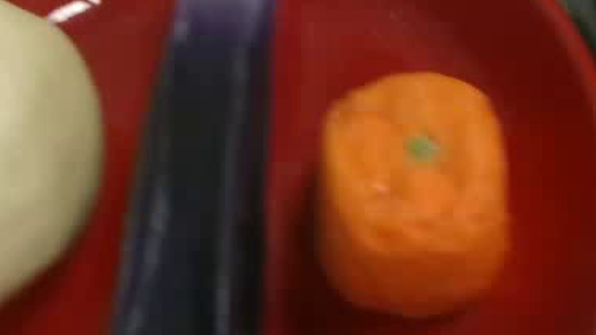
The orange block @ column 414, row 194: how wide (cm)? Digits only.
4.9
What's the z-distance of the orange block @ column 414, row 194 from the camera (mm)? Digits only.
236
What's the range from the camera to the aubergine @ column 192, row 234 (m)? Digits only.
0.252
